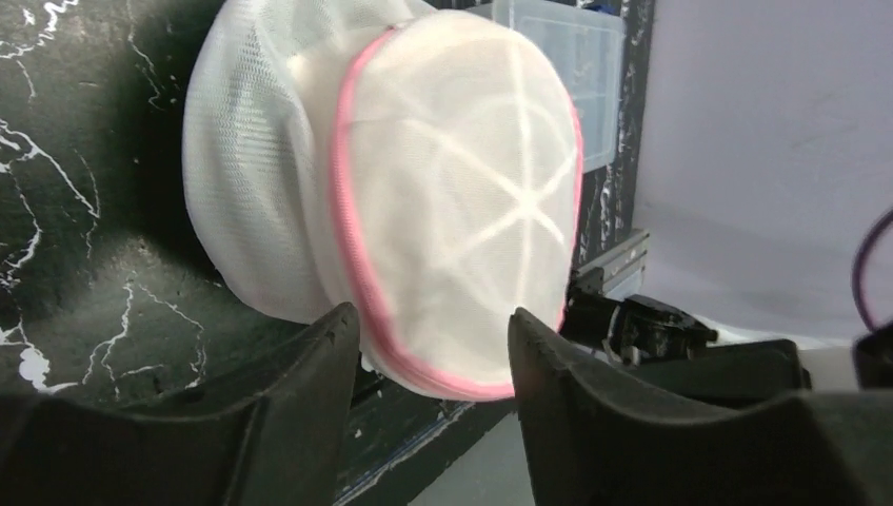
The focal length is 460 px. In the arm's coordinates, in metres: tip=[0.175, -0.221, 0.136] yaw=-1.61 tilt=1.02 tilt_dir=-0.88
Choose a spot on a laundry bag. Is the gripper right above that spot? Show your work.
Laundry bag: at (382, 141)
Going straight down, the gripper lands at: (403, 302)
Error right in the image ≈ 0.004 m
Error up in the image ≈ 0.053 m
Image right, in the arm's axes = (cos(yaw), sin(yaw)) = (cos(-1.61), sin(-1.61)) = (-0.039, -0.999)
Image up, in the arm's axes = (-sin(yaw), cos(yaw)) = (0.999, -0.039)
Move = error right × image right + error up × image up = 0.004 × (-0.039, -0.999) + 0.053 × (0.999, -0.039) = (0.053, -0.006) m
Goal = tip + move = (0.175, -0.221) + (0.053, -0.006) = (0.228, -0.227) m
Distance to move = √(0.053² + (-0.006)²) = 0.053 m
Lined up (within 0.02 m)? 0.053 ≥ 0.02, so no
